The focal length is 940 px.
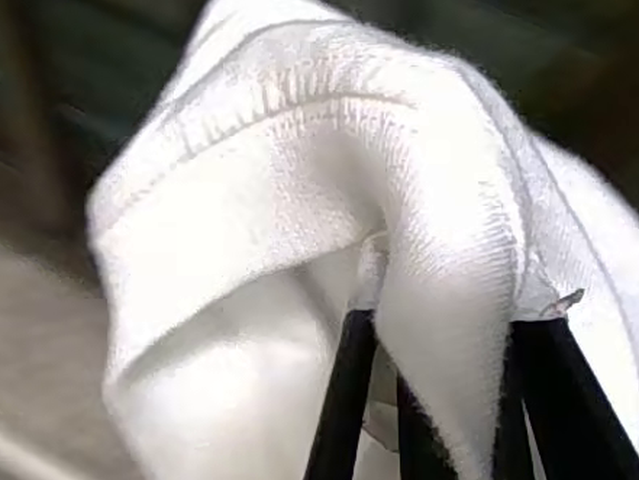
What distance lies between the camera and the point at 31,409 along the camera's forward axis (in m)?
0.537

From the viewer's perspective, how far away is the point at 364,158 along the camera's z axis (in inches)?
4.32

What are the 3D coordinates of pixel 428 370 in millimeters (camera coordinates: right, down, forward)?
(12, 14, 98)

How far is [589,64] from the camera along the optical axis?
29.1 cm

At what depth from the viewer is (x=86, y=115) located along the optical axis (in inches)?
18.49

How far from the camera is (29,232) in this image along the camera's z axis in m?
0.535

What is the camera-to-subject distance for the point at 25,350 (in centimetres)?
55.5

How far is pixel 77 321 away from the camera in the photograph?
56.3 centimetres

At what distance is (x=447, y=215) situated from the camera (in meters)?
0.100

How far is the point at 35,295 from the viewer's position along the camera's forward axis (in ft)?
1.875
